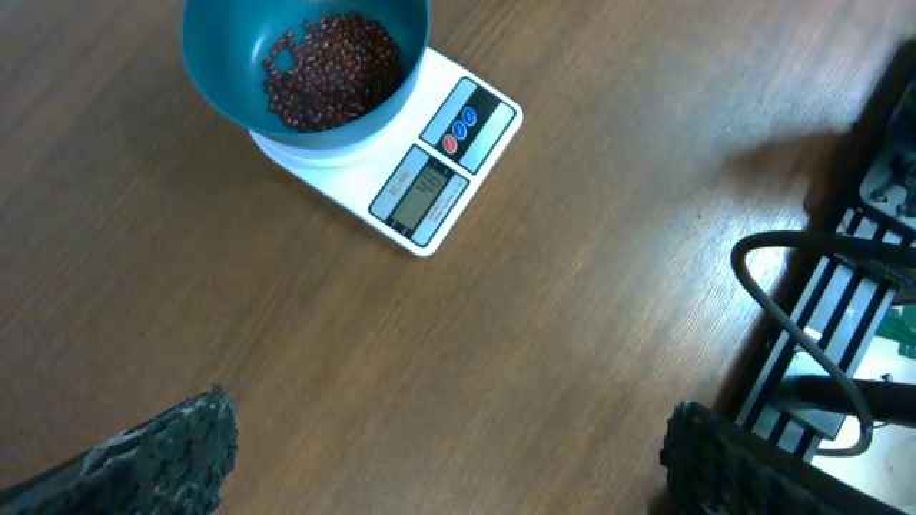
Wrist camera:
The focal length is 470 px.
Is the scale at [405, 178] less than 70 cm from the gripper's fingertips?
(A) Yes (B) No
(A) Yes
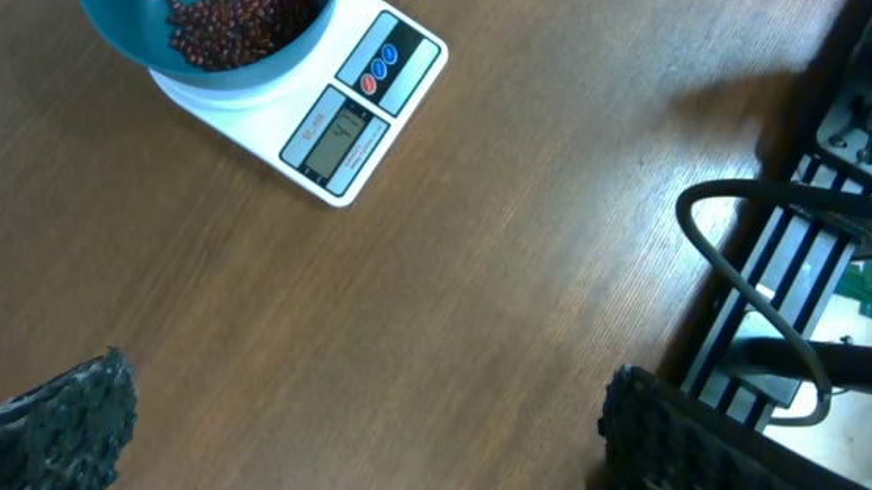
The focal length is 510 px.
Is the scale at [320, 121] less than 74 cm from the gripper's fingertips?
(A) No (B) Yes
(B) Yes
